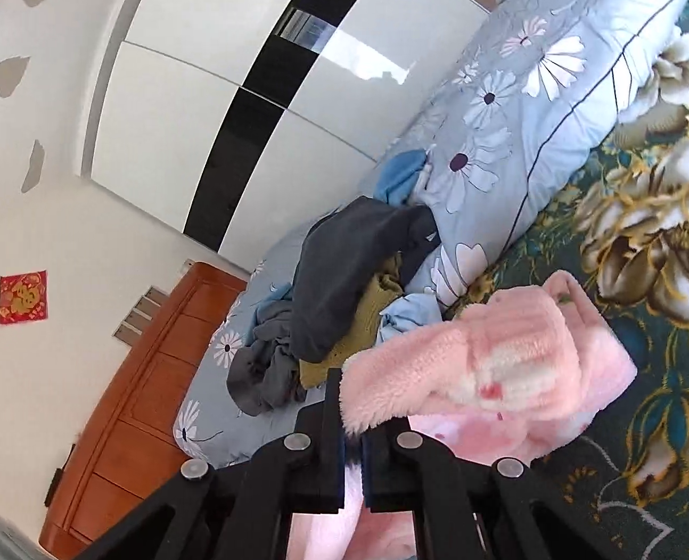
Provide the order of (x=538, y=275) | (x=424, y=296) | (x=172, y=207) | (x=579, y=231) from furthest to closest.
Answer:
1. (x=172, y=207)
2. (x=424, y=296)
3. (x=538, y=275)
4. (x=579, y=231)

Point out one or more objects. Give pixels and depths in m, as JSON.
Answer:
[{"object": "wooden headboard", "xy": [144, 395], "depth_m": 1.115}]

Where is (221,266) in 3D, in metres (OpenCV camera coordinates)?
(-0.814, -0.091, 2.068)

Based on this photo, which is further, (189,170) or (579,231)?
(189,170)

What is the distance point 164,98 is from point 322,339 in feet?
6.092

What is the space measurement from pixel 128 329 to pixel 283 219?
1080mm

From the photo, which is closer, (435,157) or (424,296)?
(424,296)

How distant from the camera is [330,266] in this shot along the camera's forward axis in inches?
20.08

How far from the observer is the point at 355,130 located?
1.552 meters

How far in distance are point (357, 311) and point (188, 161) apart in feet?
5.782

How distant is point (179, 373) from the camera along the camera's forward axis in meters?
1.262

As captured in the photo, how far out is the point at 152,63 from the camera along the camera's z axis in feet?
4.449

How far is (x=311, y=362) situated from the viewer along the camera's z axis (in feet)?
1.612

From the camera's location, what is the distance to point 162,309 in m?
1.485

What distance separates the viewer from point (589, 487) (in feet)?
0.428

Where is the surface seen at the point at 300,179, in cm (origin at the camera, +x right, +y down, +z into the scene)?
(-24.2, -55.5, 173.9)

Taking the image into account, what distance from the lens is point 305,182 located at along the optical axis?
68.64 inches

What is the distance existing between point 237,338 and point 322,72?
130.4cm
